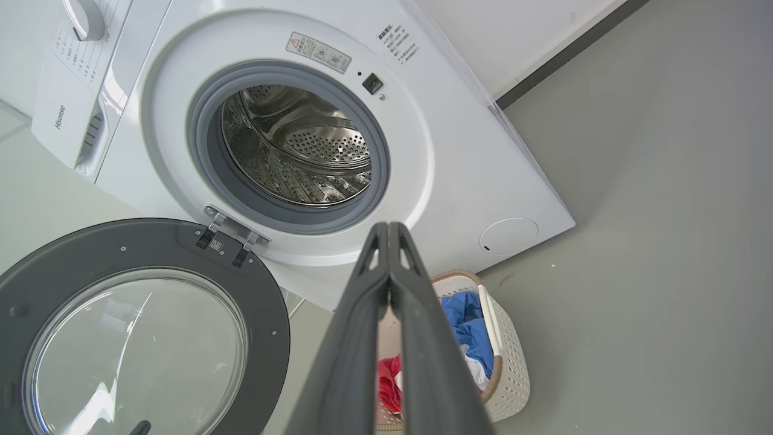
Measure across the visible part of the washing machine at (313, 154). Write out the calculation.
Real size ≈ 81.7 cm
Opposite edges: (54, 154), (531, 154)
Apparent size = 531 − 54 = 477 px
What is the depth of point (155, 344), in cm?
47.1
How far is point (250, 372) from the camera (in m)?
0.548
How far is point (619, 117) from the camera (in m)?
0.664
